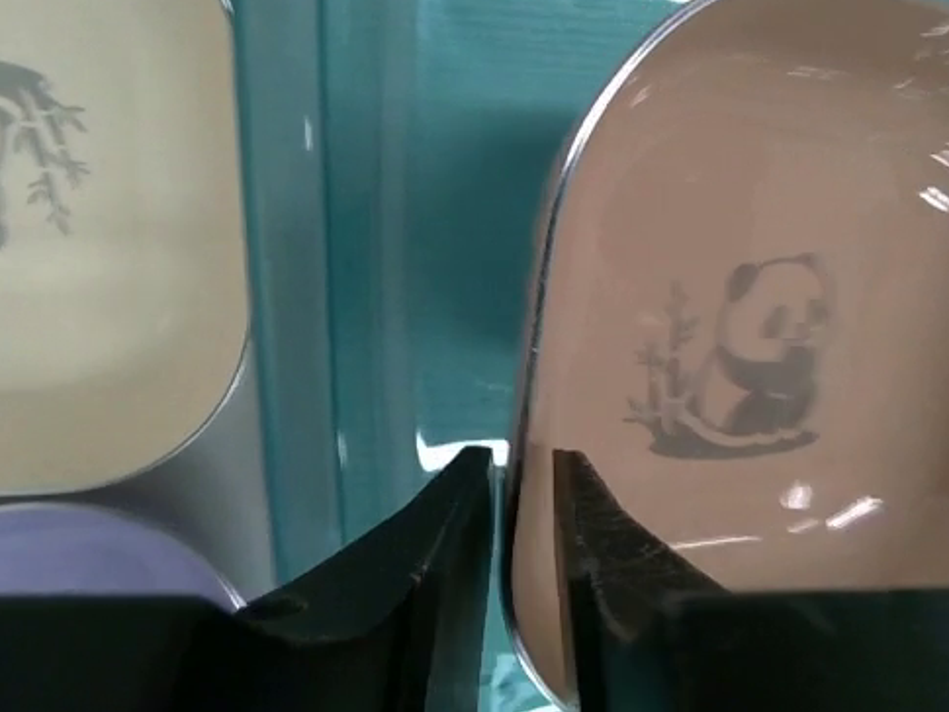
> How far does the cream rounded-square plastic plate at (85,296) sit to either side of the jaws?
left: 11.7 centimeters
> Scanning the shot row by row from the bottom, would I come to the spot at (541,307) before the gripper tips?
no
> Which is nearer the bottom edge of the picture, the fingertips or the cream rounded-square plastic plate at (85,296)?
the fingertips
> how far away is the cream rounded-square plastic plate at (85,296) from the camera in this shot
~20.1 centimeters
